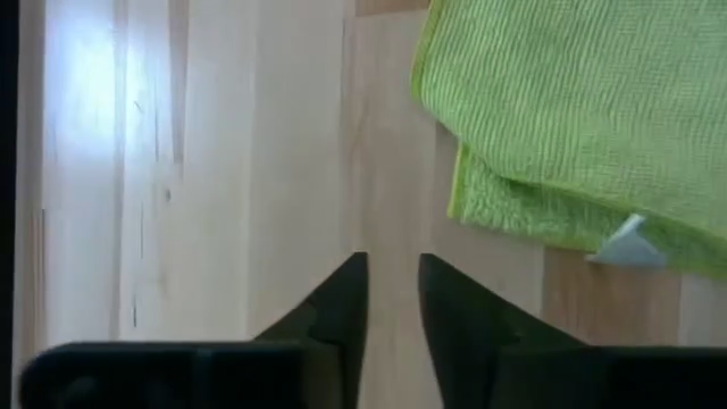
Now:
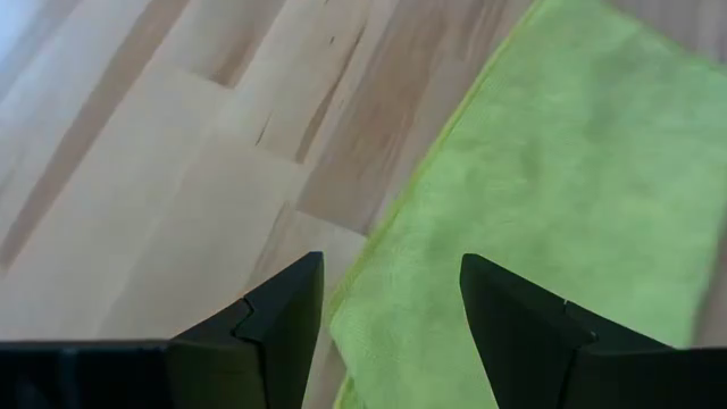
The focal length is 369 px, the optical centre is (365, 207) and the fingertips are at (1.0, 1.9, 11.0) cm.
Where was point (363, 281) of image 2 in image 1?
[444, 35]
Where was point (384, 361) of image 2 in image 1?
[490, 107]
